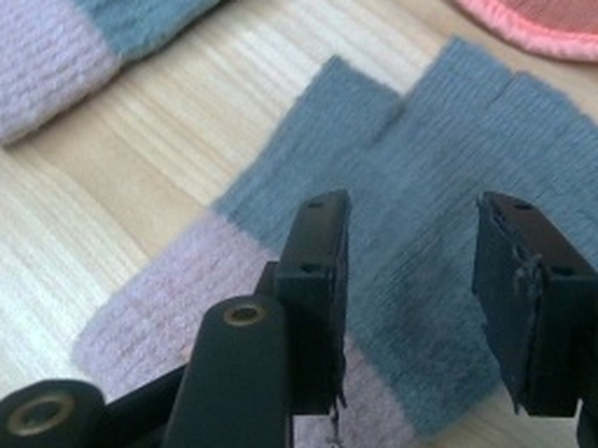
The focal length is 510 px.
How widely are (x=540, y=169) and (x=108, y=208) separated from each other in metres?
0.13

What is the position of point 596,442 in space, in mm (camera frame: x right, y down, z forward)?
(38, 28, 60)

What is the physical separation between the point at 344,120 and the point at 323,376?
9.8cm

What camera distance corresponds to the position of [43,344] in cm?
15.8

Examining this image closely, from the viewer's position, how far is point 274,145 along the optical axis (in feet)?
0.53

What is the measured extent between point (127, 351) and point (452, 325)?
0.09 meters

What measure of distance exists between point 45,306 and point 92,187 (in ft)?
0.13

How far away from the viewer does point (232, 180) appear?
16.7 cm

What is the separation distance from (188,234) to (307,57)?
0.07 meters

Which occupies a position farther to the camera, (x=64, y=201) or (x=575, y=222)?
(x=64, y=201)

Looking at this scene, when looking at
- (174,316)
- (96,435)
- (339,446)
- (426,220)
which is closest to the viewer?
(96,435)

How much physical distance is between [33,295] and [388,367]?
4.41 inches

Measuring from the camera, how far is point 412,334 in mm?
115

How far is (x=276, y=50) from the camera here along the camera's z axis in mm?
182

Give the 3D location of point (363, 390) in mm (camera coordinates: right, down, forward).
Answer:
(14, 37, 112)

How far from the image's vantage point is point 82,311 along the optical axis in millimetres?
160

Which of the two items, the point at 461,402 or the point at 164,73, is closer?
the point at 461,402

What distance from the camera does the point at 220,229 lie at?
15.6cm

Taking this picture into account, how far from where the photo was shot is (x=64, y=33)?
17.4 cm

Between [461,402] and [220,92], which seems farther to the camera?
[220,92]

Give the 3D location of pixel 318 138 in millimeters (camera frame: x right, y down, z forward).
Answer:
(6, -26, 153)

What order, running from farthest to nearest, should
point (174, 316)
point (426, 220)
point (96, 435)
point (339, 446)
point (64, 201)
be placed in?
point (64, 201)
point (174, 316)
point (426, 220)
point (339, 446)
point (96, 435)

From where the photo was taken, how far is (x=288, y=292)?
0.07 metres
